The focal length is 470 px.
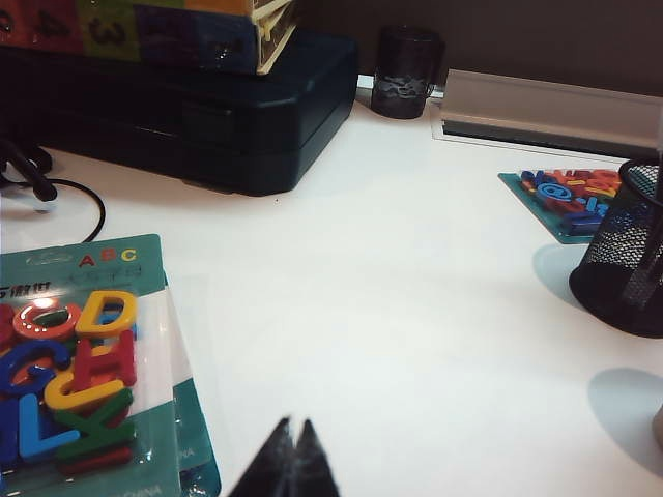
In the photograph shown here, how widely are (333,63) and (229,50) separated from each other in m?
0.117

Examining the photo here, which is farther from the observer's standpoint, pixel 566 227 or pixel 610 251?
pixel 566 227

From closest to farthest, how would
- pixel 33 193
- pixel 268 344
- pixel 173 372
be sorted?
pixel 173 372
pixel 268 344
pixel 33 193

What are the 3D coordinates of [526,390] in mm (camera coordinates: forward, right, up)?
(286, 113, -86)

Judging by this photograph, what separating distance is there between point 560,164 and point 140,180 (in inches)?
18.27

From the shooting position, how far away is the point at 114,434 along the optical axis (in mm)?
202

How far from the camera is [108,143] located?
1.460 feet

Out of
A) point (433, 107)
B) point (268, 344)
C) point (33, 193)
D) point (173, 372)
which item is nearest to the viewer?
point (173, 372)

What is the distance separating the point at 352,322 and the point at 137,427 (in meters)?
0.150

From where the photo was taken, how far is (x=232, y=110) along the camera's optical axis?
0.389m

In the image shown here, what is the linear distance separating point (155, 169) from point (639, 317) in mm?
421

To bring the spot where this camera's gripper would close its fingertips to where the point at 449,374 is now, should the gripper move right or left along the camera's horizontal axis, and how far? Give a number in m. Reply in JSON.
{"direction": "right", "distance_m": 0.076}

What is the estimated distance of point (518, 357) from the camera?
1.010 feet

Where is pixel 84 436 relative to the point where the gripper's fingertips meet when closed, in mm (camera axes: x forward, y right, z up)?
(104, -99, -41)

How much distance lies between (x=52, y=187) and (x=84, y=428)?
24.9 centimetres

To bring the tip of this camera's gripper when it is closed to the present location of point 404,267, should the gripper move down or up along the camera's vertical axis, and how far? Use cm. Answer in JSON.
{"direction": "up", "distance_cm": 2.4}

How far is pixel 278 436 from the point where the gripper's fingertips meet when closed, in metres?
0.166

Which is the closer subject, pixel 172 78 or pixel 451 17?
pixel 172 78

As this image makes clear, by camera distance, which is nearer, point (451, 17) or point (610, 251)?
point (610, 251)

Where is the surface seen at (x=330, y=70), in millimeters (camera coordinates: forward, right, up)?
(479, -10, 182)

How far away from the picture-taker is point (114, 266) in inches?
11.58

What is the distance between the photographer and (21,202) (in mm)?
394

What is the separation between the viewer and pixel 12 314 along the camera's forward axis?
0.808 feet

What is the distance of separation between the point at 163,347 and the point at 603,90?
2.109 feet

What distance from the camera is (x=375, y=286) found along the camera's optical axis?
1.150 ft

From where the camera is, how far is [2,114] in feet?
1.500

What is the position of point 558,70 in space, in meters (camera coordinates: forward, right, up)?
(0.652, 0.301, 0.247)
